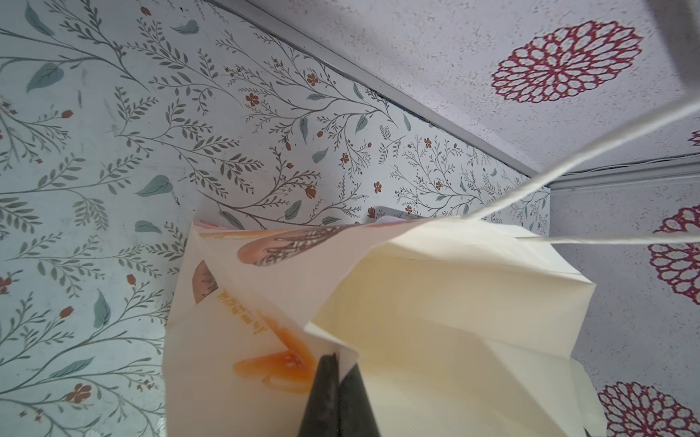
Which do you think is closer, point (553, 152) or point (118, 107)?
point (118, 107)

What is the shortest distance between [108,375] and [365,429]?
0.987 feet

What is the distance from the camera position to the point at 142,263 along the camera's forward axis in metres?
0.257

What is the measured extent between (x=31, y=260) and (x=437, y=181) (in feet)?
1.739

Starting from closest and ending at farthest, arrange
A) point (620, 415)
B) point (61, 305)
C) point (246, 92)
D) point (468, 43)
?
point (61, 305) < point (246, 92) < point (468, 43) < point (620, 415)

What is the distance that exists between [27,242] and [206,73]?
220mm

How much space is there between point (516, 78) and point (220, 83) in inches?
17.56

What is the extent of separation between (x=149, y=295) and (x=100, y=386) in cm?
8.2

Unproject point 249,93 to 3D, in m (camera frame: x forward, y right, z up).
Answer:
(0.321, -0.123, 0.143)

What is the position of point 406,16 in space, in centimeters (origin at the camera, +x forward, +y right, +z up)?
(35.1, 7.2, 24.6)

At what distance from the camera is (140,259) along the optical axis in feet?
0.842

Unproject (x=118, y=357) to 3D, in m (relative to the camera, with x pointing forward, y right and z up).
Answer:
(0.245, -0.219, -0.123)

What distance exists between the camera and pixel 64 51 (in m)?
0.229

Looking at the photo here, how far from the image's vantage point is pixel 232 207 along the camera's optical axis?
1.004ft

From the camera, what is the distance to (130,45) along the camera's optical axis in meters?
0.257

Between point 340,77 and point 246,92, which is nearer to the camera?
point 246,92

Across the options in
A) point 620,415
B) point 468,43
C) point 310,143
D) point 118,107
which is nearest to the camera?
point 118,107

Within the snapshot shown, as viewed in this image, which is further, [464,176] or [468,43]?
[464,176]

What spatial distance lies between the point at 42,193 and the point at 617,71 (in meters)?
0.707

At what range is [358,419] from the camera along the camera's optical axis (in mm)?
67

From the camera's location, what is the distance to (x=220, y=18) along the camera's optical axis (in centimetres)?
30.5

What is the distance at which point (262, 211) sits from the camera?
0.324 metres

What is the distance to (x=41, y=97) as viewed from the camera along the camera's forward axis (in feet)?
0.723
